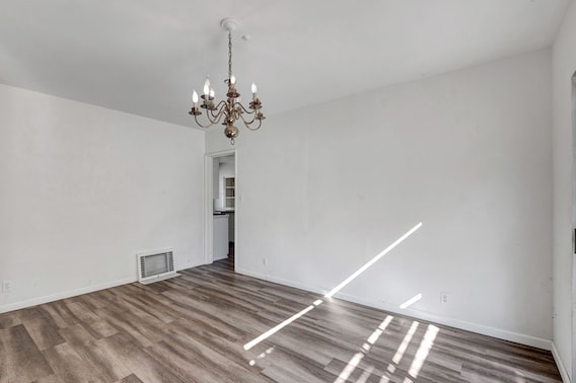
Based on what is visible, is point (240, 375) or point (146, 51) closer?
point (240, 375)

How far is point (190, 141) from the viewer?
16.4ft

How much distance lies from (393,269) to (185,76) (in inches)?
128

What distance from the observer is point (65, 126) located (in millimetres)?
3458

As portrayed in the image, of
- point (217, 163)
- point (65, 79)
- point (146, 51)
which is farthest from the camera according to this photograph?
point (217, 163)

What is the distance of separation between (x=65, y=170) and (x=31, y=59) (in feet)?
5.09

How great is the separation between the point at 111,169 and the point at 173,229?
1.46 meters

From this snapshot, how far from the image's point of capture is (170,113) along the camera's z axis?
4131 mm

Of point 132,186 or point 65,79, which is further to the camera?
point 132,186

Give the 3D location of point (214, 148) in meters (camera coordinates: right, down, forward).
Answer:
(-1.46, -0.84, 5.08)

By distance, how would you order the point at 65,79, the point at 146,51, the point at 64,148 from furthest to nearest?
the point at 64,148 → the point at 65,79 → the point at 146,51

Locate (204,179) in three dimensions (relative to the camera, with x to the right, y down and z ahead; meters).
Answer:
(-1.70, -0.23, 5.21)

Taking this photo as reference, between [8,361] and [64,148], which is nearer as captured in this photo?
[8,361]

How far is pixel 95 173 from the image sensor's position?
12.3 ft

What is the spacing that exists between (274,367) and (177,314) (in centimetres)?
147

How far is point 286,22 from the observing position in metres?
2.02

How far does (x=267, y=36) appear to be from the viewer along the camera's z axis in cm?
219

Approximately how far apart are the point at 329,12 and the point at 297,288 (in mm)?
3410

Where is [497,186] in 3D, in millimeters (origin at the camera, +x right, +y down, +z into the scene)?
(1996, -41, 2604)

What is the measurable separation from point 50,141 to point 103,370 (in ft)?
9.90

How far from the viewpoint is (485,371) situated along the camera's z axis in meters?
2.12

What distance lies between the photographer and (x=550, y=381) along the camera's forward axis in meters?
2.01

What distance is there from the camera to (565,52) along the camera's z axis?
2.05 m
